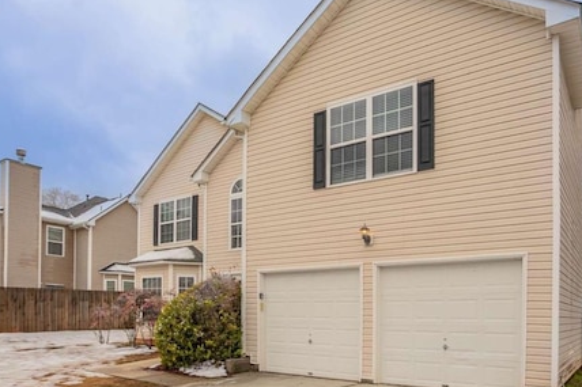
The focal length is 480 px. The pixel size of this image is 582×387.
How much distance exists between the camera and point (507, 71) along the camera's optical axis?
23.3ft

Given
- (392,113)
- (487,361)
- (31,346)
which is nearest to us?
(487,361)

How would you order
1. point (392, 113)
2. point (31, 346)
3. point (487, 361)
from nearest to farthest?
1. point (487, 361)
2. point (392, 113)
3. point (31, 346)

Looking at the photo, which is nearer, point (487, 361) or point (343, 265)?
point (487, 361)

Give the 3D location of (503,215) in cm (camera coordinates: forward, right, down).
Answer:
(682, 312, 32)

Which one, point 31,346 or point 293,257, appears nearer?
point 293,257

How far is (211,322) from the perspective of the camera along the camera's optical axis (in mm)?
9668

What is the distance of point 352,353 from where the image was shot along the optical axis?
823 cm

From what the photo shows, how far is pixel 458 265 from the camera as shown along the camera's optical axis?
23.7 feet

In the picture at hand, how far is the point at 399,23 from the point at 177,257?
9.87 meters

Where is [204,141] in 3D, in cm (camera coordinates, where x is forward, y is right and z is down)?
(1657, -288, -172)

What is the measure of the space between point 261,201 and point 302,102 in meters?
2.19

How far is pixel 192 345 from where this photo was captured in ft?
31.3

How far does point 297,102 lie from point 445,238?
13.9 ft

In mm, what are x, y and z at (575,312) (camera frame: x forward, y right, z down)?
(8280, 5198, 2178)

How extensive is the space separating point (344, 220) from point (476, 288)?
2.65 metres

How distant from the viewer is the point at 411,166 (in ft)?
26.1

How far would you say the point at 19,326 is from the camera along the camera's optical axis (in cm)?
1682

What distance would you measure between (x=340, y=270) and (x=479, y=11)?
489cm

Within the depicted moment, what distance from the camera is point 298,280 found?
366 inches

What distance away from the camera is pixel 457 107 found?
24.8 ft

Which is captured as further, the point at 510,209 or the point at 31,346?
the point at 31,346

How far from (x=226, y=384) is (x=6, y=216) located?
17601mm
